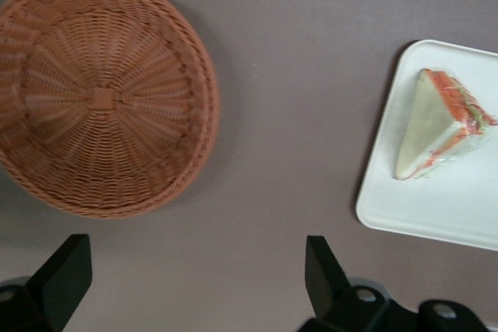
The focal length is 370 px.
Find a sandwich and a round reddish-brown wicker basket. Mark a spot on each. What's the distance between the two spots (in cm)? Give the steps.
Sandwich: at (444, 125), depth ≈ 40.4 cm
Round reddish-brown wicker basket: at (94, 93), depth ≈ 46.8 cm
Difference across the image ≈ 41.4 cm
Depth difference = 46.8 - 40.4 = 6.4 cm
Total distance = √(difference across the image² + depth difference²) = √(41.4² + 6.4²) = 41.9 cm
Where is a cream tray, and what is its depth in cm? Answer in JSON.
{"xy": [480, 211], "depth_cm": 51.7}
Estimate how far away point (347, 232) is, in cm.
52.8
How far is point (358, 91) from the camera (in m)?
0.480
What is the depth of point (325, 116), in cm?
48.7
